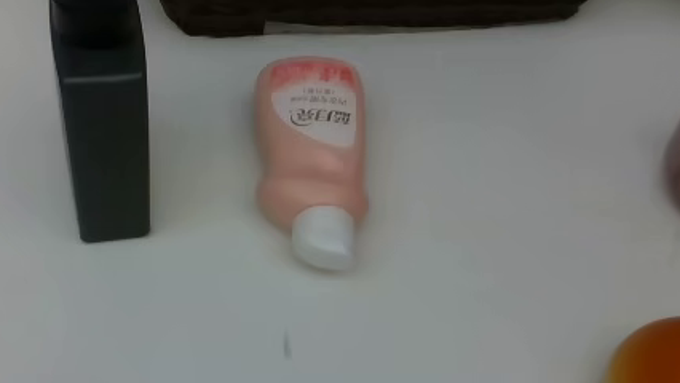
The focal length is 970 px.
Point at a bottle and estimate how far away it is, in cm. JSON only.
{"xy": [98, 37], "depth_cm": 36.9}
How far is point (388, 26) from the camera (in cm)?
54.2
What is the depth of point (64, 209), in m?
0.457
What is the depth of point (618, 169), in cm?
49.5
